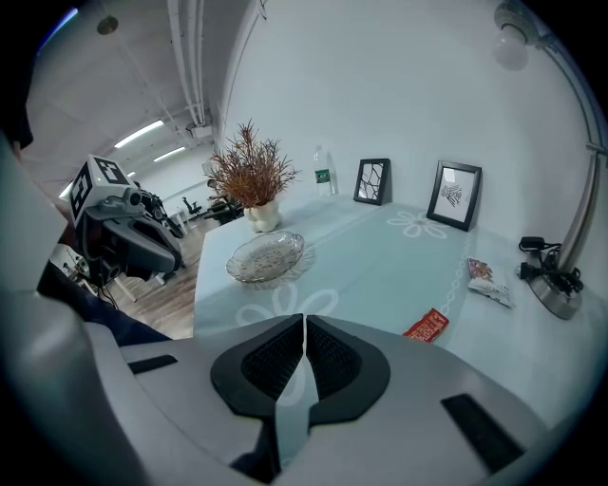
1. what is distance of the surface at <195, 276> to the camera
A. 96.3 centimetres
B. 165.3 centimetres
B. 165.3 centimetres
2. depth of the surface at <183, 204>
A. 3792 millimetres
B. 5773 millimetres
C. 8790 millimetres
A. 3792 millimetres
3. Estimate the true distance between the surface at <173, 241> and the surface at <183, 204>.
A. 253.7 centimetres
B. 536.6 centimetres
B. 536.6 centimetres
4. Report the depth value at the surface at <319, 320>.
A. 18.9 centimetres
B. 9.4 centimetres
B. 9.4 centimetres
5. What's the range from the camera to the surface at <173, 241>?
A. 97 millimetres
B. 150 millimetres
B. 150 millimetres
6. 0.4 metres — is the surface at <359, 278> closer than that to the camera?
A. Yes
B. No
A. Yes
